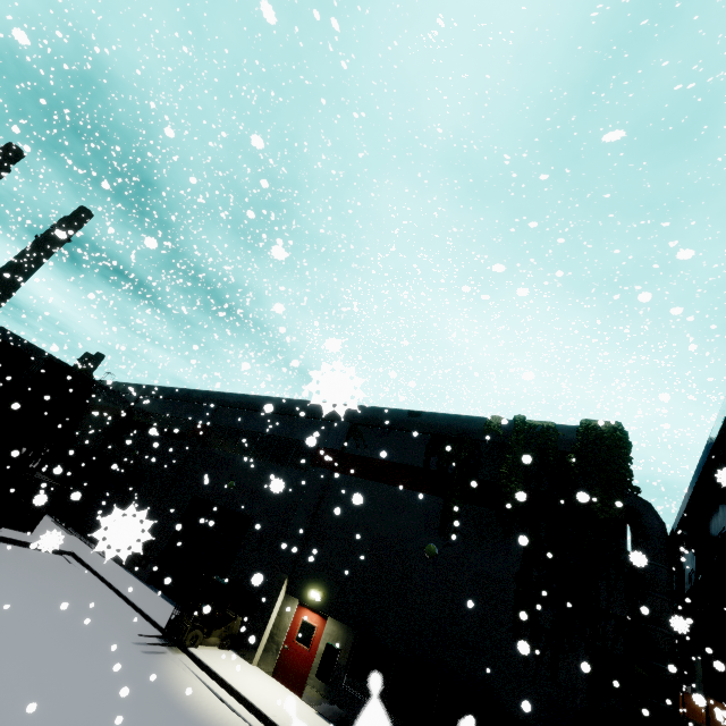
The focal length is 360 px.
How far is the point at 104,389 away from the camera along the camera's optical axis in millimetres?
34406

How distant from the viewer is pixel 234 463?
20.3 meters

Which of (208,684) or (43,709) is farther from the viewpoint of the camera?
(208,684)

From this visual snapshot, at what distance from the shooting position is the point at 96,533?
1311mm

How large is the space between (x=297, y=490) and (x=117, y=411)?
2267 cm

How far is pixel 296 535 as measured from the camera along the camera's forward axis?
50.8 feet

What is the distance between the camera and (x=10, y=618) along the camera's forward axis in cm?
1015

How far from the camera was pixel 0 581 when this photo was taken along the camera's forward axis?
12.3 metres

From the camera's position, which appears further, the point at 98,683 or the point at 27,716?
the point at 98,683

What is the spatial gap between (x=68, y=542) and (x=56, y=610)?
10.3 meters

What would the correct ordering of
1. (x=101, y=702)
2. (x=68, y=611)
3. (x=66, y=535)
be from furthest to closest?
(x=66, y=535), (x=68, y=611), (x=101, y=702)

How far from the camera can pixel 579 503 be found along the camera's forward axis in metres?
11.6

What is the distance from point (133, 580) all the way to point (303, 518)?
9704mm

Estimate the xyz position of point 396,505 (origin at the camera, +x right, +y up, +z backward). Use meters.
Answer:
(1.33, -5.66, -14.43)

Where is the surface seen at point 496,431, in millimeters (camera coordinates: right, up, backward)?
(5146, -2650, -14016)

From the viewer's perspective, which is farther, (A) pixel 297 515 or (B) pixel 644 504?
(A) pixel 297 515

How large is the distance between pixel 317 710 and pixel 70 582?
1121cm

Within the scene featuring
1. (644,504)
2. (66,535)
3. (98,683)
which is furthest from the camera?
(66,535)

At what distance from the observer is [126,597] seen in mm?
14961

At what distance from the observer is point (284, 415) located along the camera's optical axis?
2067 cm

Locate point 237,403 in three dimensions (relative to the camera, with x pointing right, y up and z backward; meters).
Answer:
(-7.99, -2.57, -23.12)

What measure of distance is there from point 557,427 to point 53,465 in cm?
3785

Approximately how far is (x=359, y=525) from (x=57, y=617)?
1007 centimetres
